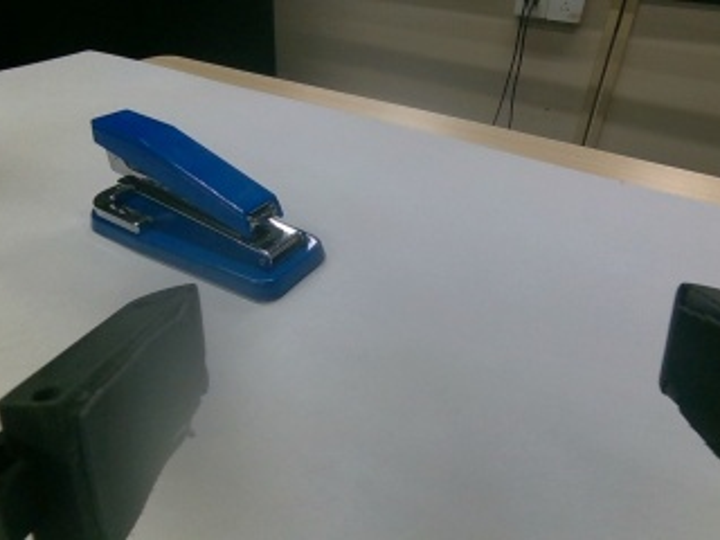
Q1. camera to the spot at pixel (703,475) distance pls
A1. 0.158 m

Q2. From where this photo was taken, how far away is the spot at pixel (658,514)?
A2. 0.149 m

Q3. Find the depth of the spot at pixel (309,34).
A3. 1.590 m

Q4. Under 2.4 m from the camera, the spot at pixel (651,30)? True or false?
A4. True

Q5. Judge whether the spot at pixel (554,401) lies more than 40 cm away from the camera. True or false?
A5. False

